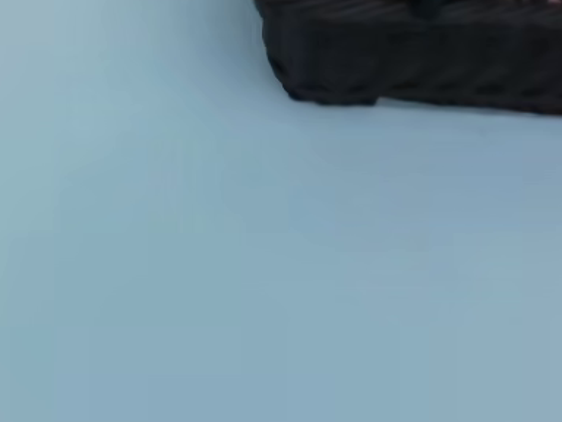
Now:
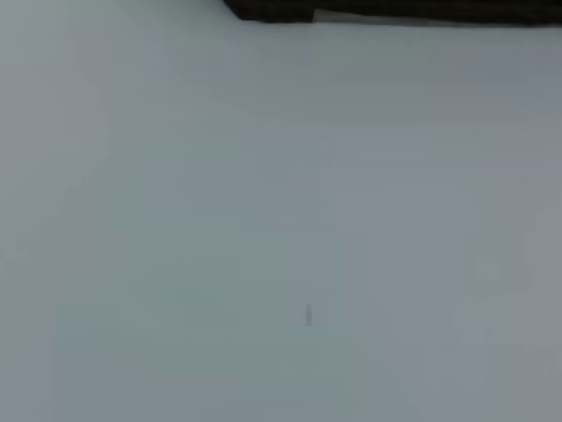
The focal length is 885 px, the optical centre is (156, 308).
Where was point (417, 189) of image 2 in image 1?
[480, 332]
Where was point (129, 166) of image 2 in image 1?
[158, 287]
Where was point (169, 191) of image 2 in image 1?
[201, 321]
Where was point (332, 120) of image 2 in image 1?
[389, 236]
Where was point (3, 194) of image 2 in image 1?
[19, 319]
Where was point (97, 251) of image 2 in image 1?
[119, 396]
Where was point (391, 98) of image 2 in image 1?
[458, 209]
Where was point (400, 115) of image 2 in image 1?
[467, 231]
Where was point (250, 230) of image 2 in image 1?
[290, 377]
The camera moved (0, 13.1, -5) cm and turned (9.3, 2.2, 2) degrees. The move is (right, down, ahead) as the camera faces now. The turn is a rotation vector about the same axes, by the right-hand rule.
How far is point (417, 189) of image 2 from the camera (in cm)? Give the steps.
In image 1: (480, 332)
Lens distortion: small
With the camera's turn undone = (480, 332) rotated by (-9.3, -2.2, -2) degrees = (450, 465)
Shift in y = 465 - 189 = 276 px
Pixels from centre = 465 - 308 = 157 px
Depth = (focal length × move down - pixels from centre × move ahead) / shift = (885 × 13.1 - 157 × (-5)) / 276 = (11593.5 - (-785)) / 276 = 12378.5 / 276 = 44.8 cm
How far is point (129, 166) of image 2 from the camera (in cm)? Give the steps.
In image 1: (158, 287)
Lens distortion: small
With the camera's turn undone = (158, 287) rotated by (-9.3, -2.2, -2) degrees = (126, 432)
Shift in y = 432 - 166 = 266 px
Pixels from centre = 432 - 308 = 124 px
Depth = (focal length × move down - pixels from centre × move ahead) / shift = (885 × 13.1 - 124 × (-5)) / 266 = (11593.5 - (-620)) / 266 = 12213.5 / 266 = 45.9 cm
